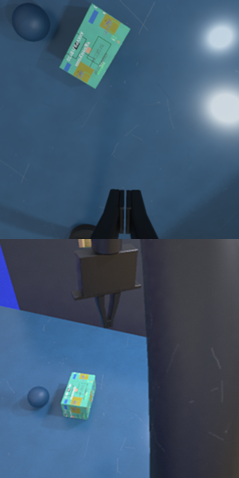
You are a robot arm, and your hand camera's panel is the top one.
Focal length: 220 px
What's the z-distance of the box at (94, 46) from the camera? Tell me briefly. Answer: About 331 millimetres.
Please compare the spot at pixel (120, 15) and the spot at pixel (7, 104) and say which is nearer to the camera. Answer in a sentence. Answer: That would be the spot at pixel (120, 15).
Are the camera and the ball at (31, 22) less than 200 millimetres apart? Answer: no
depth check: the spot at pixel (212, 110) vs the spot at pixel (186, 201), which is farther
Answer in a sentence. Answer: The spot at pixel (186, 201) is farther.
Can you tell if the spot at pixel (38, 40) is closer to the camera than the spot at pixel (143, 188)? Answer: yes
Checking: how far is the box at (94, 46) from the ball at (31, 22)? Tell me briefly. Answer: Approximately 100 millimetres.
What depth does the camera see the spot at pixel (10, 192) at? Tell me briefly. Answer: 503 millimetres or so.
